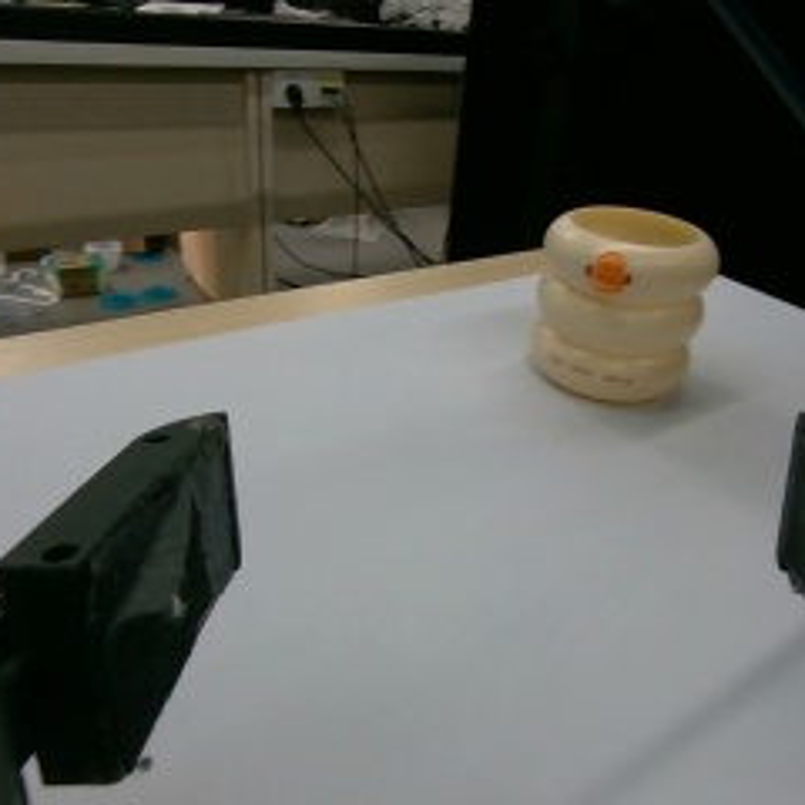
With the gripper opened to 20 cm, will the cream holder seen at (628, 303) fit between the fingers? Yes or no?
Yes

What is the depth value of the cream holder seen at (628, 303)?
About 41.7 cm.

